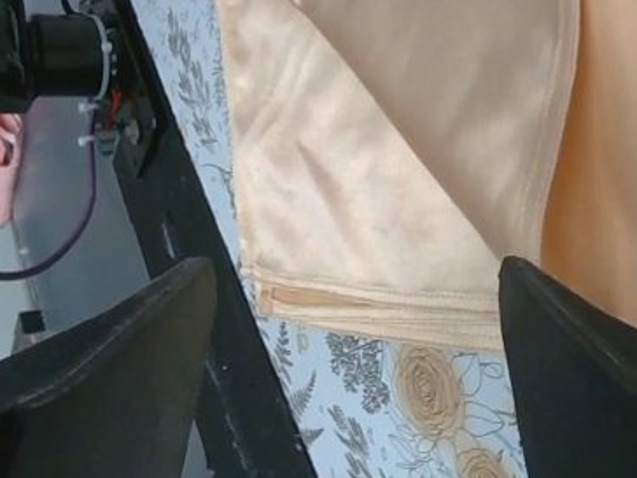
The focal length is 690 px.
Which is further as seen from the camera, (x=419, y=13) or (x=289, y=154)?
(x=289, y=154)

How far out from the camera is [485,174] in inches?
9.18

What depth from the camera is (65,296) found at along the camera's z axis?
770 millimetres

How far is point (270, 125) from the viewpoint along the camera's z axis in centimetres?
35.0

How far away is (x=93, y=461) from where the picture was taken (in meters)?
0.09

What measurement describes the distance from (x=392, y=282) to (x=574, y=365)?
0.19m

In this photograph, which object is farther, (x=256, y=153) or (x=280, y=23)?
(x=256, y=153)

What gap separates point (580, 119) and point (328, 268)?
0.15 metres

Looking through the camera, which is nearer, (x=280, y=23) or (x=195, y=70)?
(x=280, y=23)

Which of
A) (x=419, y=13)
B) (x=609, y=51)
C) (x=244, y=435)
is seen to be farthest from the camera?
(x=244, y=435)

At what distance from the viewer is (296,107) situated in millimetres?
329

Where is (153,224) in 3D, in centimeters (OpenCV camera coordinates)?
(-12.1, -1.1, 51.7)

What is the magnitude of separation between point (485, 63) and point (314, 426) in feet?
0.68

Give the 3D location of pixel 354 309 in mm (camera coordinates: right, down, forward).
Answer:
(16, 31, 310)

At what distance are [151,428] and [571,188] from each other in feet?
0.48

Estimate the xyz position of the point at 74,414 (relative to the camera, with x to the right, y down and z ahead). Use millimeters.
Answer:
(-27, 20, 81)

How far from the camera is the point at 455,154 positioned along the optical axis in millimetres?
244

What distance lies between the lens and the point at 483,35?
8.81 inches

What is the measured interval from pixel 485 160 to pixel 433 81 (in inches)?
1.49

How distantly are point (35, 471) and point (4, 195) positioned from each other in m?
0.99

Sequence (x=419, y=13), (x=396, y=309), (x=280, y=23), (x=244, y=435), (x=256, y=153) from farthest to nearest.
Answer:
(x=244, y=435) > (x=256, y=153) > (x=280, y=23) > (x=396, y=309) > (x=419, y=13)

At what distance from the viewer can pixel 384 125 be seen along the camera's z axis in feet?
0.90

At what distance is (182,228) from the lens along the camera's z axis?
0.47 meters
